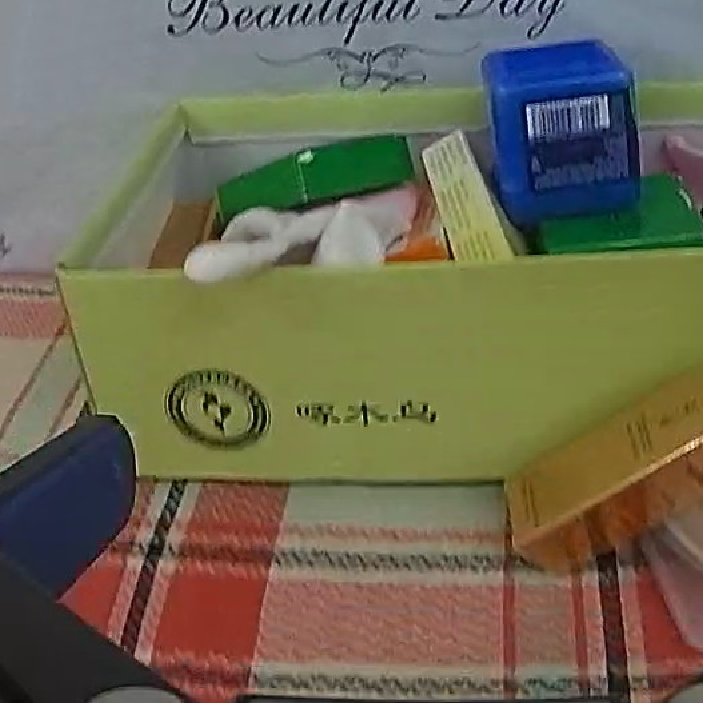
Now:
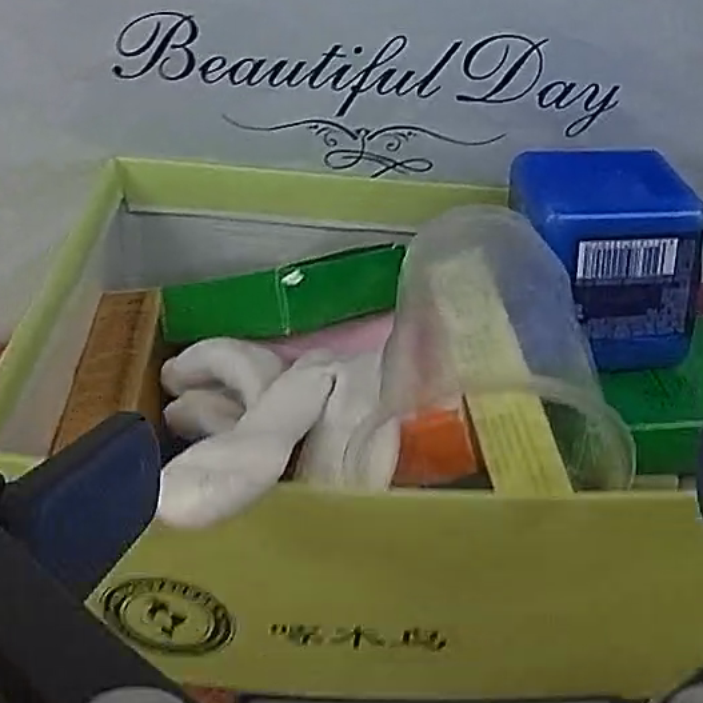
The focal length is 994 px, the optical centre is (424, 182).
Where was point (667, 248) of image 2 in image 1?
[599, 105]
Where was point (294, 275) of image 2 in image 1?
[306, 155]
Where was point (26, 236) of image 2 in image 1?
[113, 177]
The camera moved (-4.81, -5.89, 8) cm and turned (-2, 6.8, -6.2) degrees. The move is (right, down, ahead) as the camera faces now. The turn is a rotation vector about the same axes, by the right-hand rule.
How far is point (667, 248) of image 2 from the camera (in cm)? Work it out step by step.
Match in image 1: (599, 105)
Lens distortion: small
Corrected for the turn = (599, 105) rotated by (2, -6.8, 6.2) degrees = (489, 84)
Parallax in x = 489 - 667 = -178 px
Pixels from centre = 489 - 424 = 65 px
Depth = (focal length * move right - pixels from centre * move ahead) / parallax = (994 * (-4.81) - 65 * 8) / (-178) = (-4781.14 - 520) / (-178) = -5301.14 / (-178) = 29.8 cm
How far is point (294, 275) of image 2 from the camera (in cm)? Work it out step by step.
Match in image 1: (306, 155)
Lens distortion: small
Corrected for the turn = (306, 155) rotated by (2, -6.8, 6.2) degrees = (190, 100)
Parallax in y = 100 - 275 = -175 px
Pixels from centre = 100 - 182 = -82 px
Depth = (focal length * move down - pixels from centre * move ahead) / parallax = (994 * (-5.89) - (-82) * 8) / (-175) = (-5854.66 - (-656)) / (-175) = -5198.66 / (-175) = 29.7 cm
